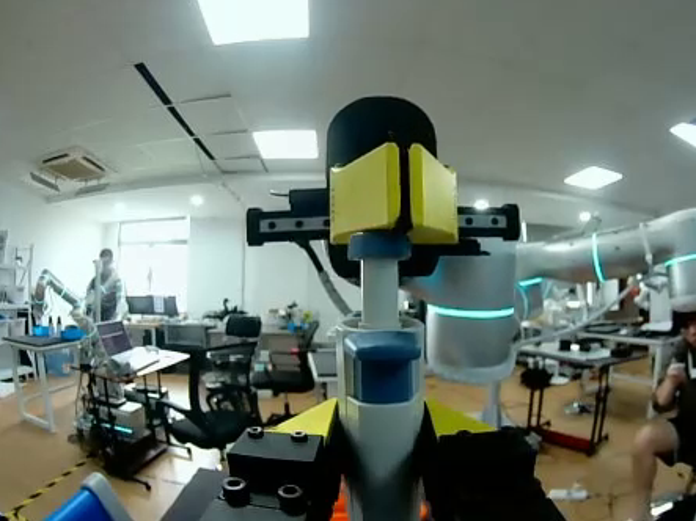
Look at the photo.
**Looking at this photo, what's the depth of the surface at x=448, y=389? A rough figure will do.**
About 375 cm.

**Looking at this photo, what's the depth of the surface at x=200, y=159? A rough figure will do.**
About 330 cm.

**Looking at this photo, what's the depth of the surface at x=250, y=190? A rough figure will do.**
About 427 cm.

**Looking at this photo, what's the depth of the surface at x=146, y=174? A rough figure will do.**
About 353 cm.

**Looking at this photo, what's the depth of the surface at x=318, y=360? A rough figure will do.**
About 208 cm.

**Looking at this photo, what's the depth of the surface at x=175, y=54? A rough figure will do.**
About 160 cm.

